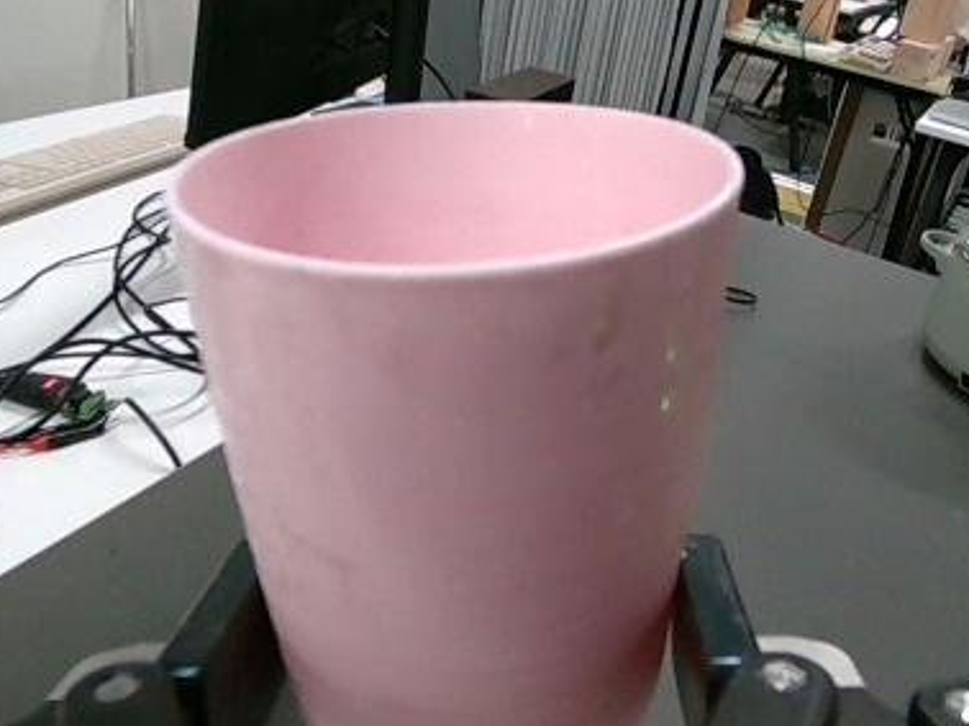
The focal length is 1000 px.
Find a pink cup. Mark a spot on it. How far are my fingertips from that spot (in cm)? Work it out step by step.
Where the fingertips would meet: pixel (482, 627), depth ≈ 16.4 cm
Pink cup: pixel (460, 303), depth ≈ 9.2 cm
Ahead = object depth − fingertip depth = 9.2 − 16.4 = -7.2 cm
Right of the fingertips ≈ 0.3 cm
Down from the fingertips ≈ -5.7 cm
Distance = √(ahead² + right² + down²) = √((-7.2)² + 0.3² + (-5.7)²) = 9.2 cm
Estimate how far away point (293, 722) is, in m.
0.54
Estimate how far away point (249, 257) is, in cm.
9.6
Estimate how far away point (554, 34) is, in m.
2.71
